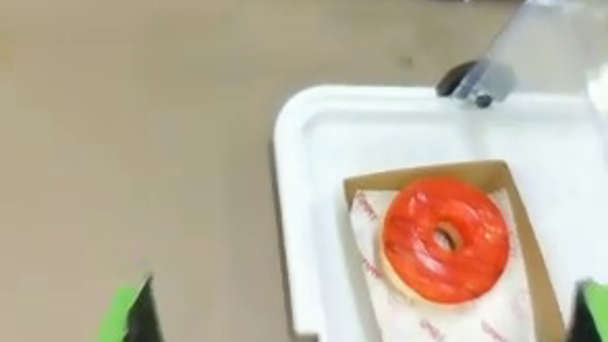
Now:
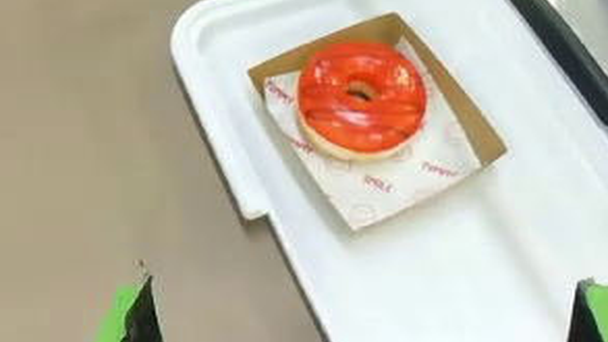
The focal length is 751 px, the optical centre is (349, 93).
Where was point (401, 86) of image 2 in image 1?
[486, 243]
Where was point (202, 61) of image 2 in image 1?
[301, 149]
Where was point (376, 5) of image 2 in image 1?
[488, 144]
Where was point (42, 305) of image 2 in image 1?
out of view
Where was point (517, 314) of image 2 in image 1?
out of view
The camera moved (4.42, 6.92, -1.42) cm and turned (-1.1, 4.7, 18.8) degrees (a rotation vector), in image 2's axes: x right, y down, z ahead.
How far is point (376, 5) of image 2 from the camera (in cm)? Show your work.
Same point in image 1: (488, 144)
Lens distortion: small
Corrected for the turn = (488, 144) rotated by (1.1, -4.7, -18.8) degrees = (433, 92)
Parallax in y = 92 − 5 = 87 px
Pixels from centre = 92 − 93 = -1 px
Depth = (focal length × move down − pixels from centre × move ahead) / parallax = (751 × 6.92 − (-1) × (-1.42)) / 87 = (5196.92 − 1.42) / 87 = 5195.5 / 87 = 59.7 cm
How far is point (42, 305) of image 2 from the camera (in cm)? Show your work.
Same point in image 1: out of view, so can't triangulate
Depth by eye ≈ 43.6 cm
